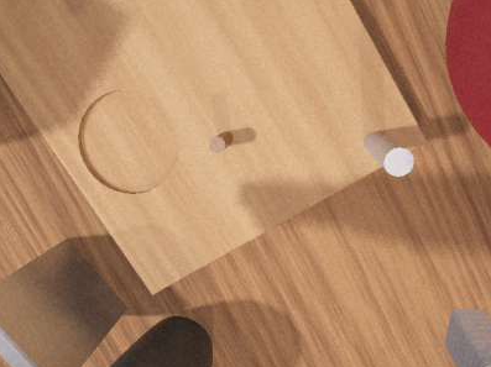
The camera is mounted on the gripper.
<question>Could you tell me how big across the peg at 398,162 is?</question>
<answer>About 0.3 inches.</answer>
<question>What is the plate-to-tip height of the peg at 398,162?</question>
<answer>About 2.0 inches.</answer>
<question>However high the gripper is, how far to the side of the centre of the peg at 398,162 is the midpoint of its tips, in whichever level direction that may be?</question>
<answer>About 2.2 inches.</answer>
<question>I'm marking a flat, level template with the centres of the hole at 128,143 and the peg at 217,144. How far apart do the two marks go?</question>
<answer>About 1.7 inches.</answer>
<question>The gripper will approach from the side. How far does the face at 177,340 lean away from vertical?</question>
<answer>About 8 deg.</answer>
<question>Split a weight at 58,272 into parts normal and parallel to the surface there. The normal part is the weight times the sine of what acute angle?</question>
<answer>About 0 deg.</answer>
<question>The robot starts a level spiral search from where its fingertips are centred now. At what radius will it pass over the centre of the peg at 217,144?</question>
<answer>About 1.4 inches.</answer>
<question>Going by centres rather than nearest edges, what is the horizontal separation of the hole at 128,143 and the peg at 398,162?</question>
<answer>About 4.1 inches.</answer>
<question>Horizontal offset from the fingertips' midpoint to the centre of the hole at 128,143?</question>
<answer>About 2.5 inches.</answer>
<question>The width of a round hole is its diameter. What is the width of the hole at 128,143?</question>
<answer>About 1.8 inches.</answer>
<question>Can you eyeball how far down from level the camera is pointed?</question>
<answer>About 76 deg.</answer>
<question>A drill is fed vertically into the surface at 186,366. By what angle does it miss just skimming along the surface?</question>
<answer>About 6 deg.</answer>
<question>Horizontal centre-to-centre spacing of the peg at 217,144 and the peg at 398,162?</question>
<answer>About 2.4 inches.</answer>
